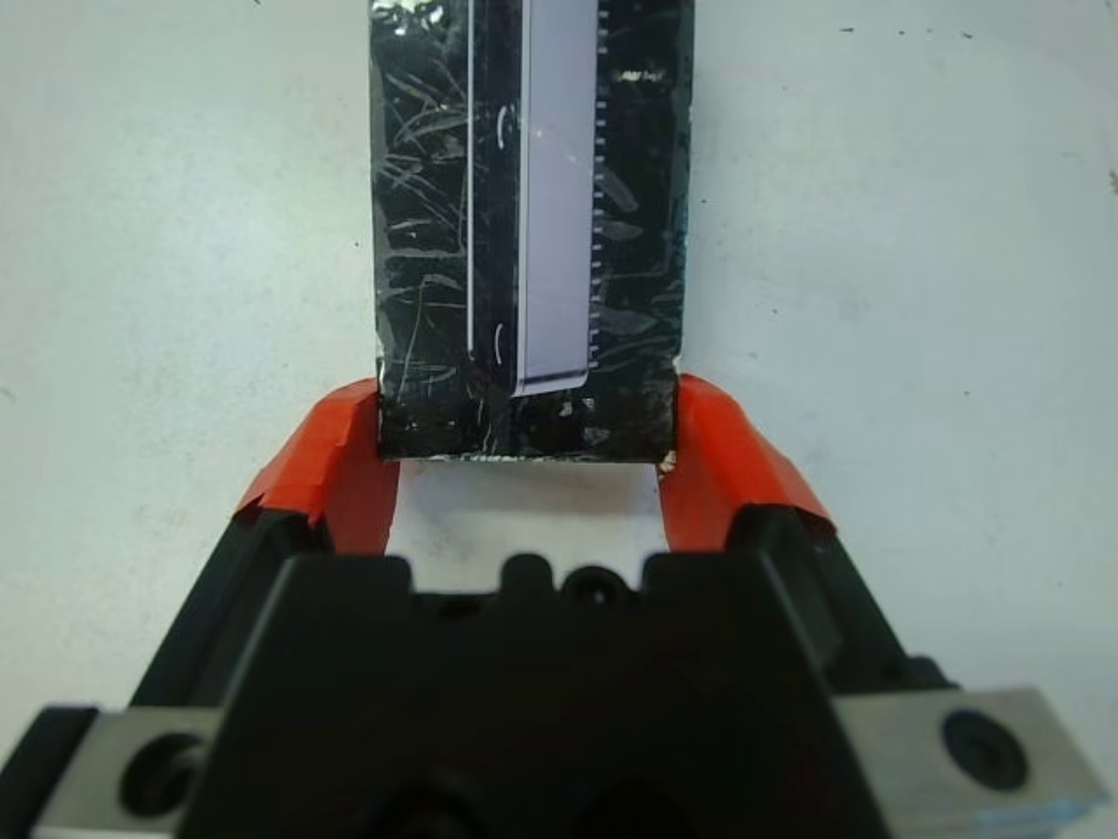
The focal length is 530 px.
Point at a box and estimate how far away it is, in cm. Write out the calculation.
Position in the image: (533, 117)
Opposite edges: (374, 230), (685, 230)
Apparent span = 685 − 374 = 311 px
Actual span ≈ 5.8 cm
Distance = focal length × actual span ÷ apparent span = 530 × 5.8 ÷ 311 = 9.9 cm
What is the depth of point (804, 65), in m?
0.134
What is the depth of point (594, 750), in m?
0.043
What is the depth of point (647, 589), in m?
0.055
